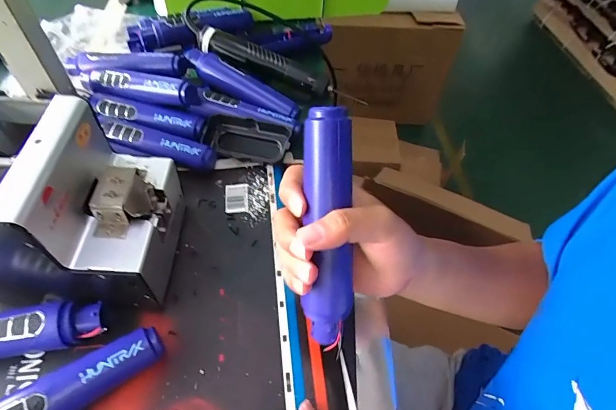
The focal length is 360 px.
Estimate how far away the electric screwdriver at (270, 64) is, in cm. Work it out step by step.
Edges: (198, 36), (357, 98)
Real size across the view ≈ 25.0 cm
Apparent size = √((357 − 198)² + (98 − 36)²) = 171 px
Depth = focal length × real size ÷ apparent size = 360 × 25.0 ÷ 171 = 52.6 cm
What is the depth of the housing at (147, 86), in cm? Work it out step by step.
Edges: (85, 77), (199, 97)
Real size across the view ≈ 15.1 cm
Apparent size = √((199 − 85)² + (97 − 77)²) = 116 px
Depth = focal length × real size ÷ apparent size = 360 × 15.1 ÷ 116 = 46.9 cm
